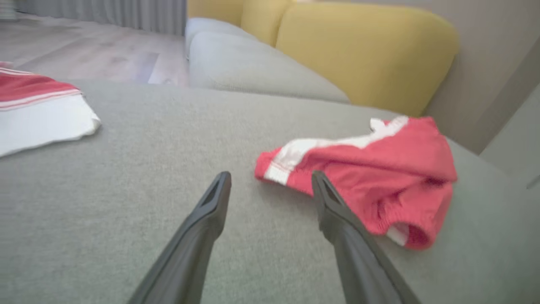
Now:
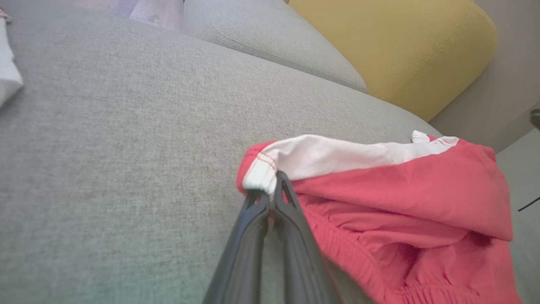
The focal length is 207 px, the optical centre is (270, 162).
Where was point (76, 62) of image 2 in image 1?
[124, 110]
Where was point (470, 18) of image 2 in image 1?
[422, 24]
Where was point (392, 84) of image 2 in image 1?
[372, 92]
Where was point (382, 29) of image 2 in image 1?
[353, 50]
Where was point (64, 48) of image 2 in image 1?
[116, 104]
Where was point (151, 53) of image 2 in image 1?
[165, 100]
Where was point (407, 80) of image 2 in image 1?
[383, 87]
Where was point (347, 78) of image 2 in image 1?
[329, 95]
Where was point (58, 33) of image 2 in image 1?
[110, 97]
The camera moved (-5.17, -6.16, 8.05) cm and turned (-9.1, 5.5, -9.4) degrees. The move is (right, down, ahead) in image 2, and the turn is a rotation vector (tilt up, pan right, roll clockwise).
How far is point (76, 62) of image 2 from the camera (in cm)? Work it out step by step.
Match in image 1: (124, 110)
Lens distortion: too large to triangulate
Estimated depth ≈ 13.7 cm
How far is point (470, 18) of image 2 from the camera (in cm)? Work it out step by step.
Match in image 1: (422, 24)
Lens distortion: too large to triangulate
Estimated depth ≈ 54.5 cm
